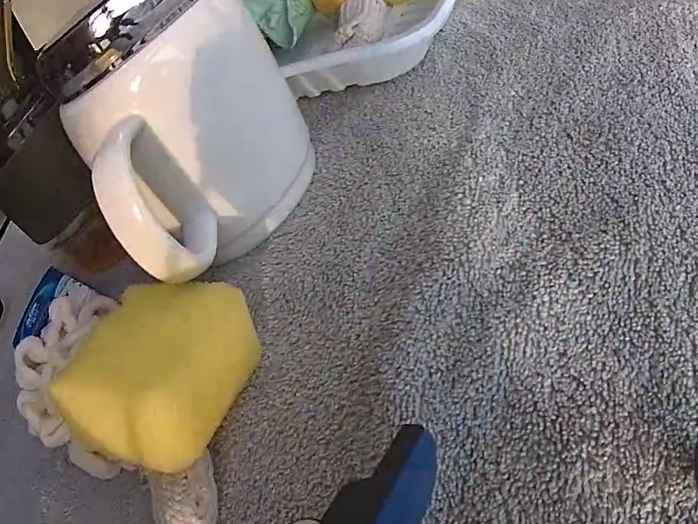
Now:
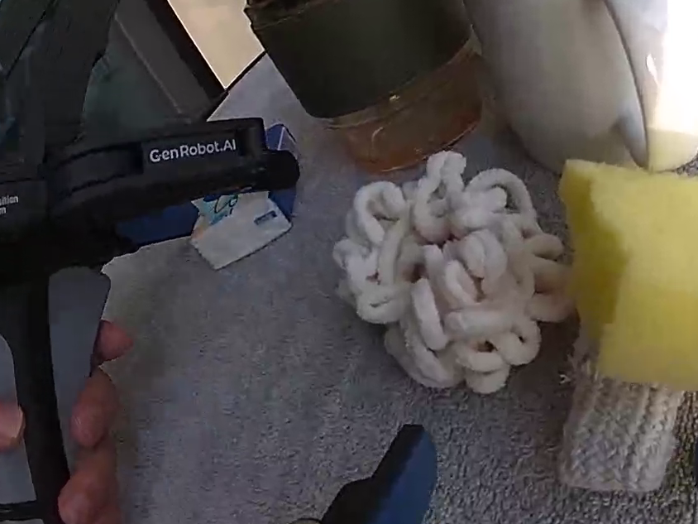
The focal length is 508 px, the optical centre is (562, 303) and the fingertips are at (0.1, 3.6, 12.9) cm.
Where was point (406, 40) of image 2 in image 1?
[76, 172]
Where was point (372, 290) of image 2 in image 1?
[46, 423]
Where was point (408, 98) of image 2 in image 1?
[91, 217]
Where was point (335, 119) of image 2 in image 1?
[51, 243]
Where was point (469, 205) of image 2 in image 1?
[74, 343]
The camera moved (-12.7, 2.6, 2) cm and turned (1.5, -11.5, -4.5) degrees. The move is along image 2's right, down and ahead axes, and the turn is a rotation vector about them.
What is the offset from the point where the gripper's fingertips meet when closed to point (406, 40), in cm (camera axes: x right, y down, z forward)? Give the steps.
Match in image 1: (76, 172)
Lens distortion: too large to triangulate
Depth by eye ≈ 16.5 cm
Right of the camera ≈ -5.8 cm
Down from the camera ≈ -9.8 cm
Offset = (right, down, depth) - fingertips = (-5.8, -9.8, 16.5) - (0.1, 3.6, 12.9) = (-5.9, -13.4, 3.6) cm
Would the fingertips close on that exact spot? no
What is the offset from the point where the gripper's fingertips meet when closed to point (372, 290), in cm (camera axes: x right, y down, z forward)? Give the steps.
Match in image 1: (46, 423)
Lens distortion: too large to triangulate
Depth by eye ≈ 13.6 cm
Right of the camera ≈ -5.4 cm
Down from the camera ≈ -0.4 cm
Offset = (right, down, depth) - fingertips = (-5.4, -0.4, 13.6) - (0.1, 3.6, 12.9) = (-5.5, -4.0, 0.7) cm
Would the fingertips close on that exact spot? no
